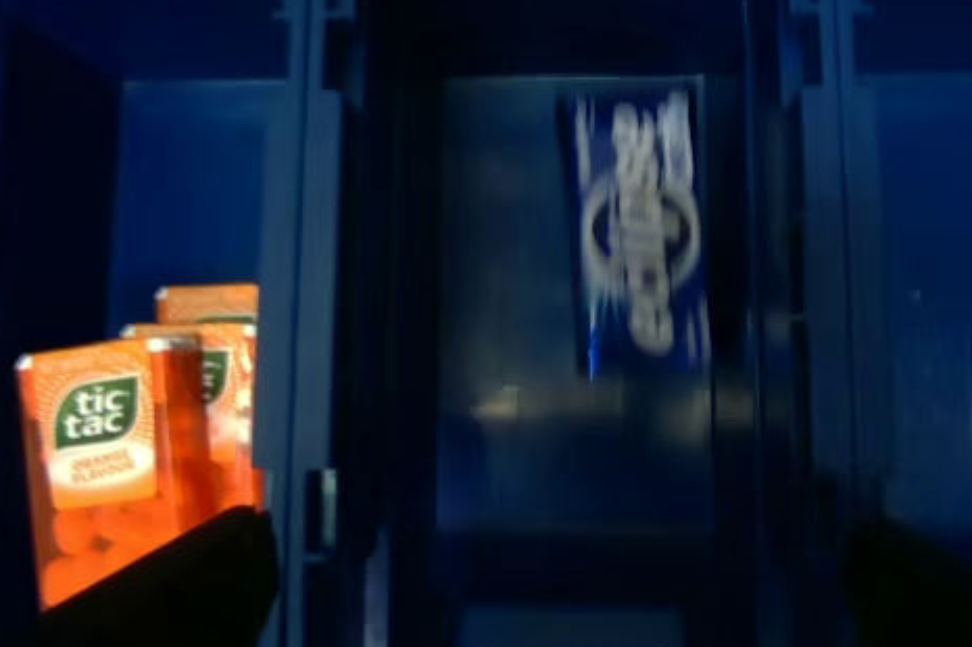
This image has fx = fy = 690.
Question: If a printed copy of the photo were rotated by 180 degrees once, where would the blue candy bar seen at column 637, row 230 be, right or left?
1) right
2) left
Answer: 2

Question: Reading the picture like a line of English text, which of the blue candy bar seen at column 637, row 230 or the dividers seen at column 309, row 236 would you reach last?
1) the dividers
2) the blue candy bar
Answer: 2

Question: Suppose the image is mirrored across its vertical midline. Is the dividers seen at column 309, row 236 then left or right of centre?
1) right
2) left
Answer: 1

